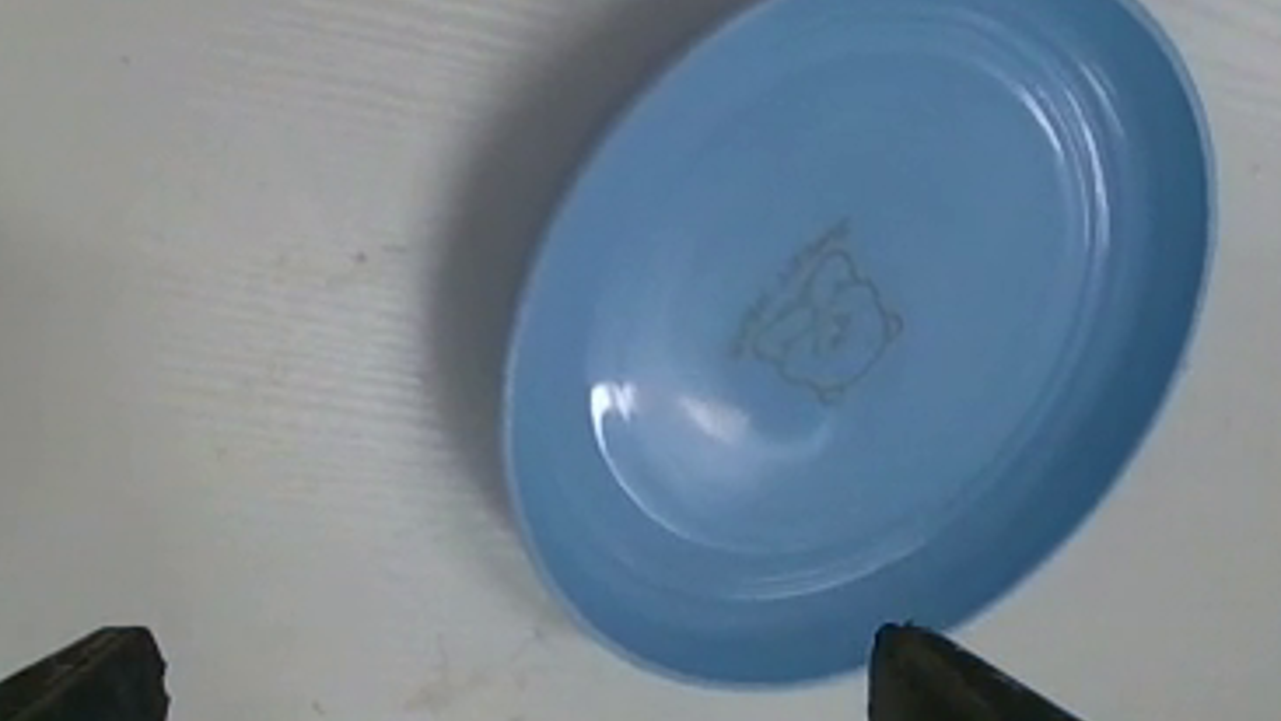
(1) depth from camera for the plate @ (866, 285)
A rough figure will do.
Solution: around 0.35 m
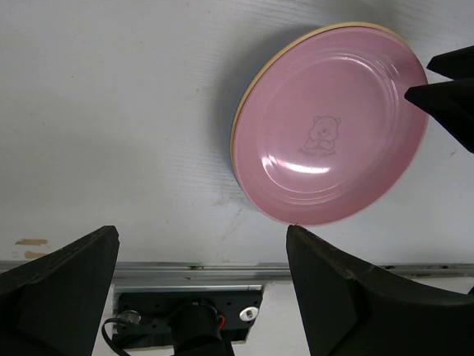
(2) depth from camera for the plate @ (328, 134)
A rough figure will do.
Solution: around 0.33 m
